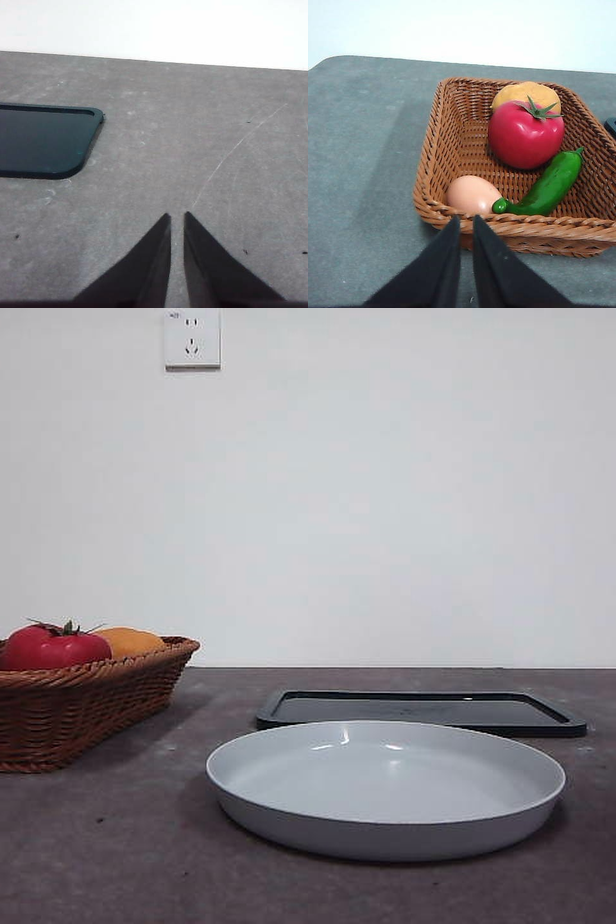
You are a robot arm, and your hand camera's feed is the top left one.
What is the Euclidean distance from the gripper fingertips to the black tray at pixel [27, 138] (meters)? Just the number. 0.310
